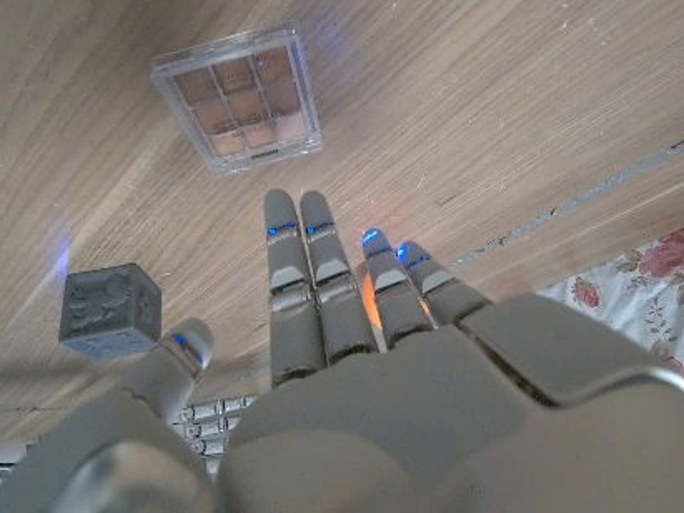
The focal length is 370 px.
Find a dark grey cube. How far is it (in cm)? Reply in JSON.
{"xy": [110, 308], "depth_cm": 29.3}
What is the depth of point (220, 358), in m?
0.572
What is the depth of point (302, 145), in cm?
23.1
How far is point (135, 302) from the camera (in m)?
0.300
